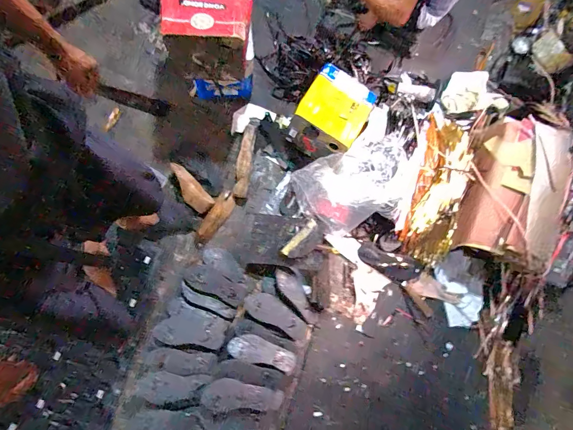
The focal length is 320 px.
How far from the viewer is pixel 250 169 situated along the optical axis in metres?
1.36

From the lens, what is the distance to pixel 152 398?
110.0 cm

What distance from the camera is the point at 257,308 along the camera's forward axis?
3.909 ft

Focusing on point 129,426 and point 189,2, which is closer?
point 189,2

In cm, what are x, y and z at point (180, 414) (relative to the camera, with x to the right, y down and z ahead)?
(-35.3, 66.8, 107.9)

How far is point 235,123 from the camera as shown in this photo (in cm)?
136.7

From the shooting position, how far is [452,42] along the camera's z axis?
1.55 m

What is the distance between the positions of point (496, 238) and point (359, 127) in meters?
0.62

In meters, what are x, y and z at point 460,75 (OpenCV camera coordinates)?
(0.790, -0.636, 1.469)

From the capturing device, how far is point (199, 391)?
3.604 feet

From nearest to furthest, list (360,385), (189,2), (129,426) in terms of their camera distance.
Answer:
(189,2)
(129,426)
(360,385)

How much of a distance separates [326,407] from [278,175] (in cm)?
90.5

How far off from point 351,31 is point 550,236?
1.21 m

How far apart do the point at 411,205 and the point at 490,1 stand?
1.16 metres

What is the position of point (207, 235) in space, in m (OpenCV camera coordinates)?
(-0.305, 0.079, 1.252)

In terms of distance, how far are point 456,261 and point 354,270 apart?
41.3 centimetres

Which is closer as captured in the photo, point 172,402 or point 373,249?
point 172,402

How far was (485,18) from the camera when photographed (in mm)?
1557

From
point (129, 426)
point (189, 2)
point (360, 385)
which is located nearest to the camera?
point (189, 2)

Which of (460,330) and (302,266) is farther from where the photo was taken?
(460,330)

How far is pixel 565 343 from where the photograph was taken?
1194 mm

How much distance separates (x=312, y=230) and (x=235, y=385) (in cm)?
59.2

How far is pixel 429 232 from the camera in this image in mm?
1276
